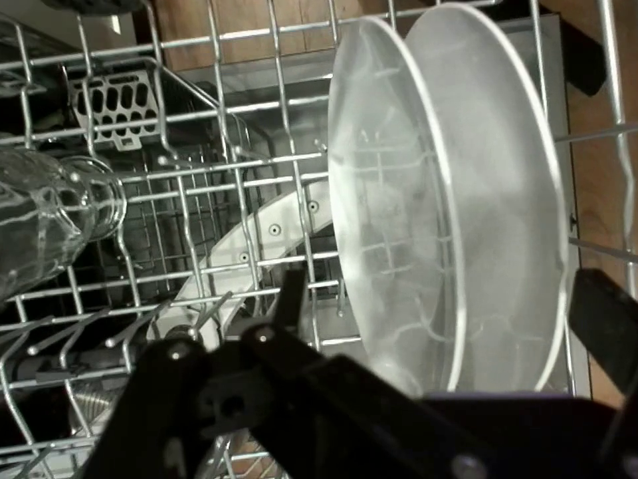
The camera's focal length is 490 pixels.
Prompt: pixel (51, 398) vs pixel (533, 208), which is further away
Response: Pixel (51, 398).

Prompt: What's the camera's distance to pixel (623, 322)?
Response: 12.6 centimetres.

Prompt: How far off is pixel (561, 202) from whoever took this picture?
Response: 15.4 centimetres.

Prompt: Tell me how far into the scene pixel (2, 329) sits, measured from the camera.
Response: 36.7 centimetres.

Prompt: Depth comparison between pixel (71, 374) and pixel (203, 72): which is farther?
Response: Pixel (203, 72).

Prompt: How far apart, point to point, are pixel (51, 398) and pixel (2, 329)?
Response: 6.0 centimetres.

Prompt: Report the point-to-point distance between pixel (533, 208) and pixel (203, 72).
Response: 65.1 centimetres.

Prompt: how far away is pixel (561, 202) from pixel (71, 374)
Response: 31.9 centimetres.

